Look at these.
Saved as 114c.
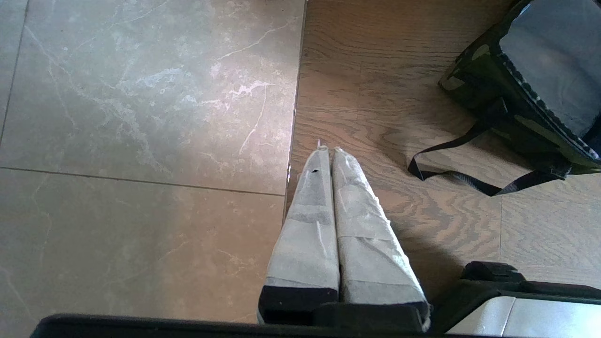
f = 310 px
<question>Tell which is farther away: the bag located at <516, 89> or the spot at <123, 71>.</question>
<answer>the spot at <123, 71></answer>
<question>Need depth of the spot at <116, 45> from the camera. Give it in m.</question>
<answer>0.611 metres</answer>
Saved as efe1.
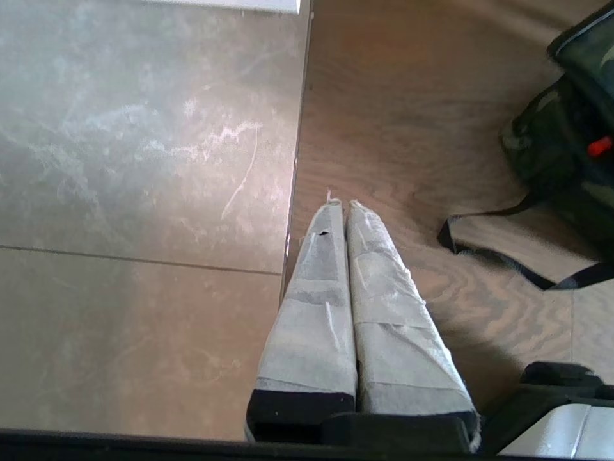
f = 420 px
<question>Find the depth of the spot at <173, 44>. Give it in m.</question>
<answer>0.652 metres</answer>
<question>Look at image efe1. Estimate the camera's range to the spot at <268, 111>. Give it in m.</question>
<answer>0.637 metres</answer>
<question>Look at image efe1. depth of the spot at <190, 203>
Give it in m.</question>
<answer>0.609 metres</answer>
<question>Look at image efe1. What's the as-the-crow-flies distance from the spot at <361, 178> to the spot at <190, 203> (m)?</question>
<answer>0.258 metres</answer>
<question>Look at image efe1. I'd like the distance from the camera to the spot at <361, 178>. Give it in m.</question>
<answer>0.623 metres</answer>
